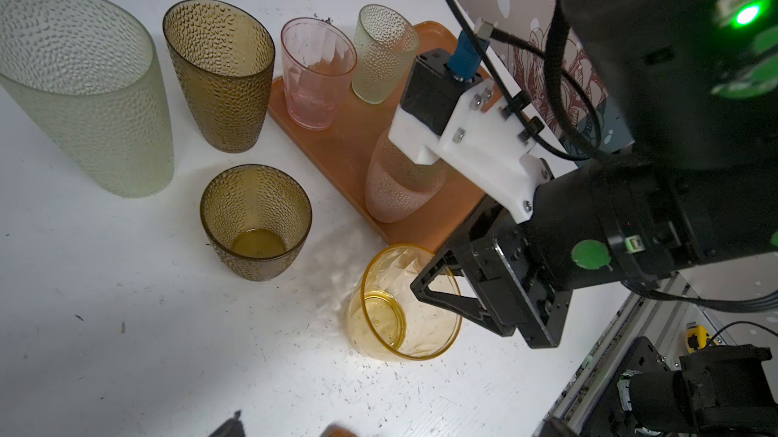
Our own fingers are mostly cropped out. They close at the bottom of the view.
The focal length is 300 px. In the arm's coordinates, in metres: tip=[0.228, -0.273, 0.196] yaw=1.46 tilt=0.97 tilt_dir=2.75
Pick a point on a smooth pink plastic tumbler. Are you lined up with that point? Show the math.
Smooth pink plastic tumbler: at (319, 54)
Spot straight below the gripper: (301, 424)
Offset right in the picture ≈ -0.032 m, ignoring height (the point only appears right of the landing spot because of the viewpoint)
Offset up in the picture ≈ 0.343 m
Picture right, in the arm's axes = (cos(yaw), sin(yaw)) = (cos(1.46), sin(1.46)) = (0.111, 0.994)
Picture up, in the arm's axes = (-sin(yaw), cos(yaw)) = (-0.994, 0.111)
Move = offset right * picture right + offset up * picture up = -0.032 * (0.111, 0.994) + 0.343 * (-0.994, 0.111) = (-0.344, 0.006) m
Goal = tip + move = (0.228, -0.273) + (-0.344, 0.006) = (-0.116, -0.267) m
Length of the move = sqrt((-0.344)^2 + 0.006^2) = 0.344 m
Lined up (within 0.02 m)? 0.344 >= 0.02, so no
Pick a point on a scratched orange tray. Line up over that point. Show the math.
Scratched orange tray: at (340, 147)
Spot straight below the gripper: (301, 424)
Offset right in the picture ≈ 0.010 m
Offset up in the picture ≈ 0.275 m
Picture right, in the arm's axes = (cos(yaw), sin(yaw)) = (cos(1.46), sin(1.46)) = (0.111, 0.994)
Picture up, in the arm's axes = (-sin(yaw), cos(yaw)) = (-0.994, 0.111)
Move = offset right * picture right + offset up * picture up = 0.010 * (0.111, 0.994) + 0.275 * (-0.994, 0.111) = (-0.272, 0.040) m
Goal = tip + move = (0.228, -0.273) + (-0.272, 0.040) = (-0.044, -0.233) m
Length of the move = sqrt((-0.272)^2 + 0.040^2) = 0.275 m
Lined up before moving (within 0.02 m)? 0.275 >= 0.02, so no
